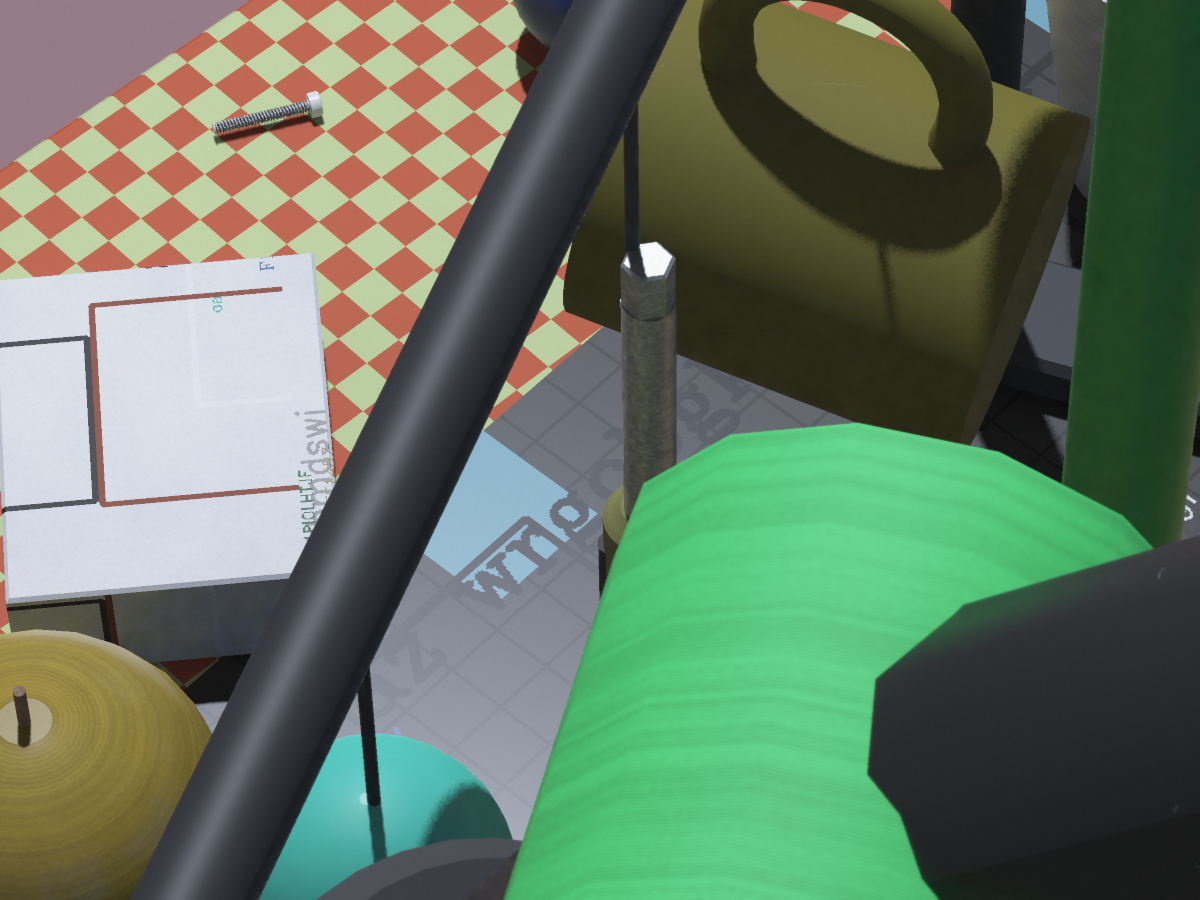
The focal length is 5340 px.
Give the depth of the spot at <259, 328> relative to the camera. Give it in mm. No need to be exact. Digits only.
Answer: 1132
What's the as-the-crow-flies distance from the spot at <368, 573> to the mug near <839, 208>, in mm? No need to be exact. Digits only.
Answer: 257
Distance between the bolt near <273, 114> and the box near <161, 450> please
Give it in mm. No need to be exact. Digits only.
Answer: 116
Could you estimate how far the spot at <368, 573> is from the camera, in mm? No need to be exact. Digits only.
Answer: 721
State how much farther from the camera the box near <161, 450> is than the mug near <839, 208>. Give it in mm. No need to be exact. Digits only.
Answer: 154
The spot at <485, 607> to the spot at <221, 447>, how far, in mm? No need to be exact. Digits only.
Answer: 65
